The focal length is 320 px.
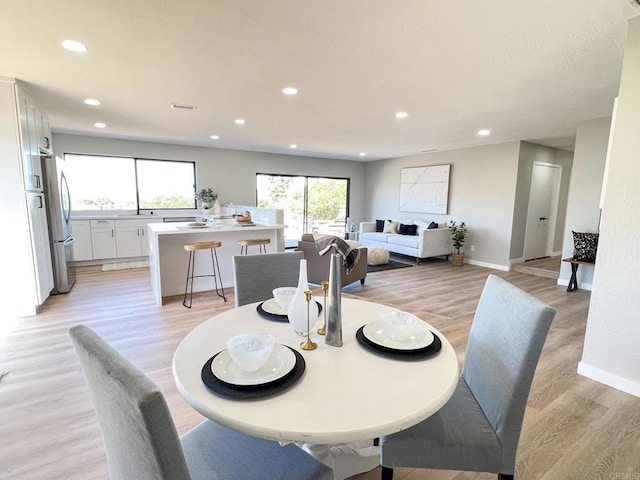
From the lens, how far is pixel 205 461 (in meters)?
1.00

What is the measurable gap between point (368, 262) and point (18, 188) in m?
4.90

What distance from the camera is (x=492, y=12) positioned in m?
1.85

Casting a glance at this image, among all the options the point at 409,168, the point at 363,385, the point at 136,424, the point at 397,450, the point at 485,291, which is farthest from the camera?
the point at 409,168

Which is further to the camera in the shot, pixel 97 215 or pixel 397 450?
pixel 97 215

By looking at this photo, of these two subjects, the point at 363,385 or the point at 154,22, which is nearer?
the point at 363,385

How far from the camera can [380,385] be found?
100cm

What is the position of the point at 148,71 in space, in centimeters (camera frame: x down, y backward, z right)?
(-145, -275, -147)

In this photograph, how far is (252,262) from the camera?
1980 millimetres

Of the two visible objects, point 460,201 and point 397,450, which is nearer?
point 397,450

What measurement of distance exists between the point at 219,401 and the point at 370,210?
28.4 feet

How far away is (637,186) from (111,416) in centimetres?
293

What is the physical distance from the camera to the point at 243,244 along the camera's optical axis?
411 cm

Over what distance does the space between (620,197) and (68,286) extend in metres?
5.91

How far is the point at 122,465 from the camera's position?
762 millimetres

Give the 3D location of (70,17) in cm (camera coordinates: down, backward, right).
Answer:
(-135, -195, -152)

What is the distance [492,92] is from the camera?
3166 mm

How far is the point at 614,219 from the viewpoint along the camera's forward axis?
2.17 meters

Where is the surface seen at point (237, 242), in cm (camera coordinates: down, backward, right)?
(4, -459, -118)

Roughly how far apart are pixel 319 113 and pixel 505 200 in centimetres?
407

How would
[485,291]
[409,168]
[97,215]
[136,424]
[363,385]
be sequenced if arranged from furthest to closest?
[409,168] > [97,215] > [485,291] > [363,385] > [136,424]

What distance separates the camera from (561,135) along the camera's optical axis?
17.2 ft

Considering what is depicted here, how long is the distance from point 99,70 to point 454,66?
117 inches
